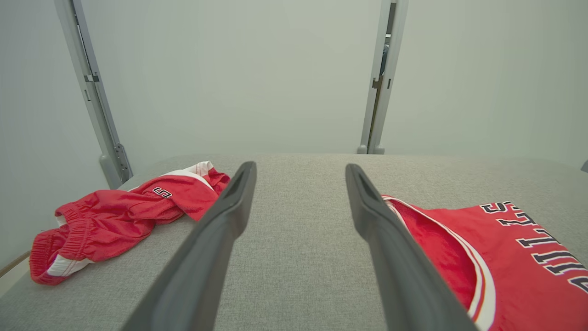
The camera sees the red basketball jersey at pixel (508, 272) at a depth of 214 millimetres.
